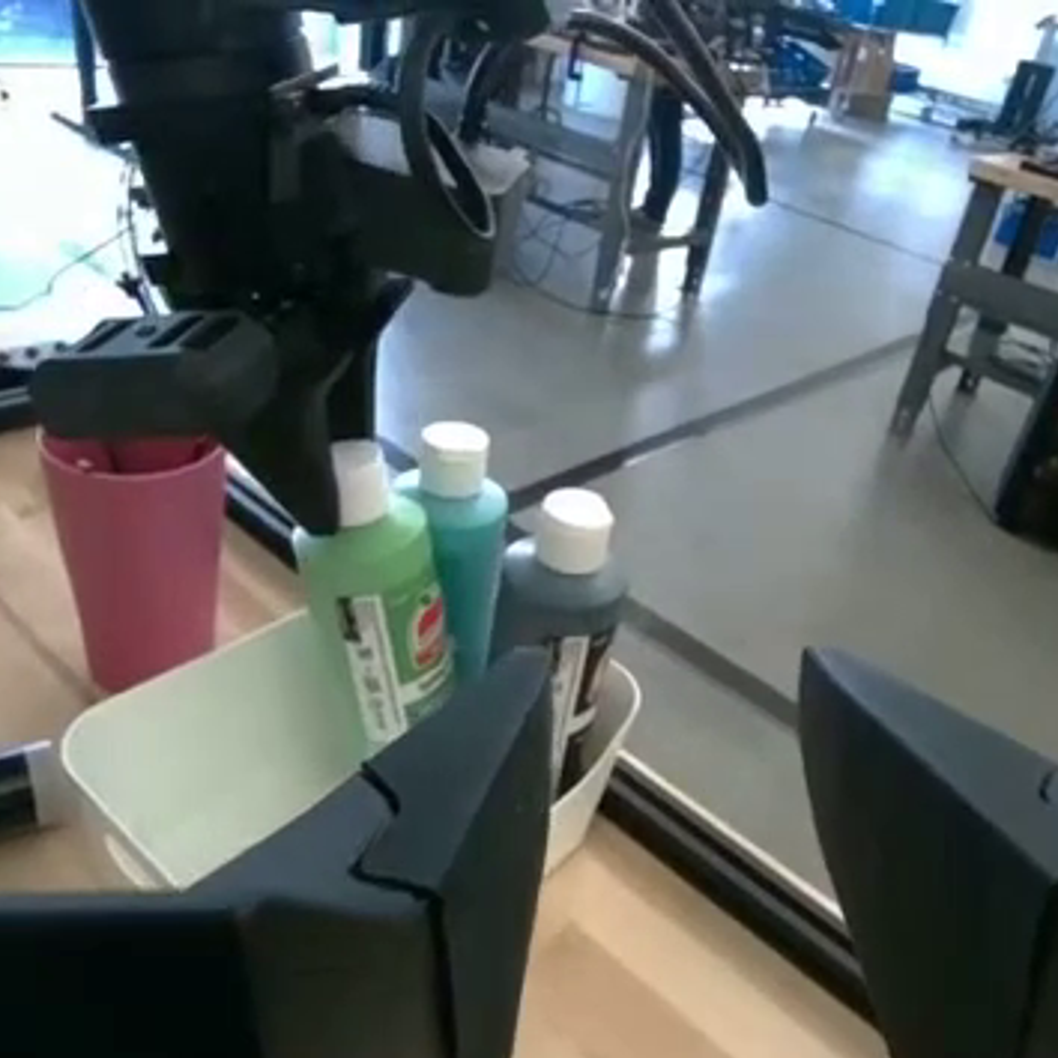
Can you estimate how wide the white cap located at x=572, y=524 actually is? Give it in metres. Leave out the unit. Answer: 0.028
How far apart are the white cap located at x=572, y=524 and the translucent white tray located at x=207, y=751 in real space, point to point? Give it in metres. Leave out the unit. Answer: 0.185
